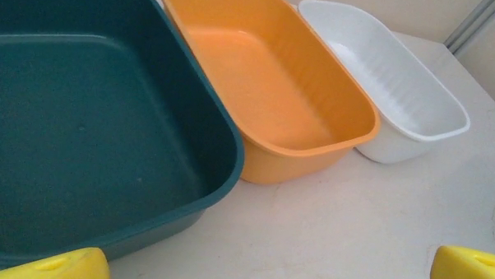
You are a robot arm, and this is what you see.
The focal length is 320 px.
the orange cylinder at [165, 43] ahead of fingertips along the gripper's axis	Not in frame
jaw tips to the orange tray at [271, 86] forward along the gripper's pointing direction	30 cm
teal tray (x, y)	[99, 128]
